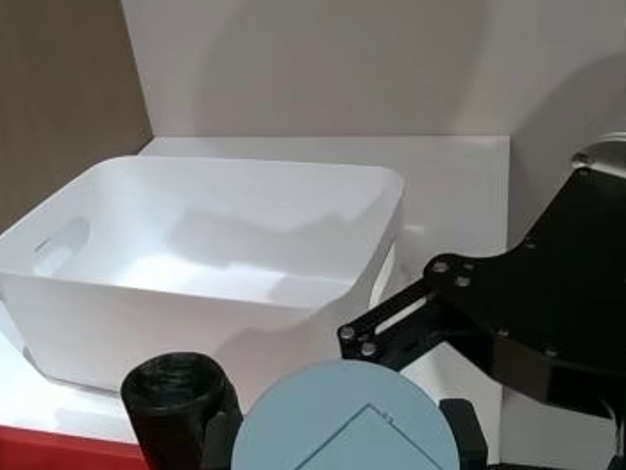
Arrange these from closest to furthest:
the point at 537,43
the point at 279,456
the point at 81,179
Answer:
the point at 279,456, the point at 81,179, the point at 537,43

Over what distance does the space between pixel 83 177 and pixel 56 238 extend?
6.5cm

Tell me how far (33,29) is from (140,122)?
240 millimetres

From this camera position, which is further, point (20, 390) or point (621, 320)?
point (20, 390)

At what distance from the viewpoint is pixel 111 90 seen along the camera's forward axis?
89.7 cm

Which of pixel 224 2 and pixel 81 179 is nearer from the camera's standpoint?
pixel 81 179

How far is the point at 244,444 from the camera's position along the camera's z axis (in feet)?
0.531

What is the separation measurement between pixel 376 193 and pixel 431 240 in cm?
11.9

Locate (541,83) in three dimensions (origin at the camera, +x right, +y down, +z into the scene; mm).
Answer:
(276, -184, 844)

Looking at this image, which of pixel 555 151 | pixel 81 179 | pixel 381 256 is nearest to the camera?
pixel 381 256

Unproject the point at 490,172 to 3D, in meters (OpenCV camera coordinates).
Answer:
(0.206, -0.073, 0.814)

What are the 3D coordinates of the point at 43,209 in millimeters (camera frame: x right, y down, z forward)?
(-225, -21, 588)

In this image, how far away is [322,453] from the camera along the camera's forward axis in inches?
6.30

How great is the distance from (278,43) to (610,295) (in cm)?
72.4

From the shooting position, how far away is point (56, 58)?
78.5 centimetres

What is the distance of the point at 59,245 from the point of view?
61.1cm

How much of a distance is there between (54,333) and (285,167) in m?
0.234

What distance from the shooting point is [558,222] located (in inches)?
10.12

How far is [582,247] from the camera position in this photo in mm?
246

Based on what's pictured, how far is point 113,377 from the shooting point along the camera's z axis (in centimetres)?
53.9

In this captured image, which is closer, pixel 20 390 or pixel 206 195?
pixel 20 390

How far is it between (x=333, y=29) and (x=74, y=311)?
51.5 centimetres

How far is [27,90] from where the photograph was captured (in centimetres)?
74.1
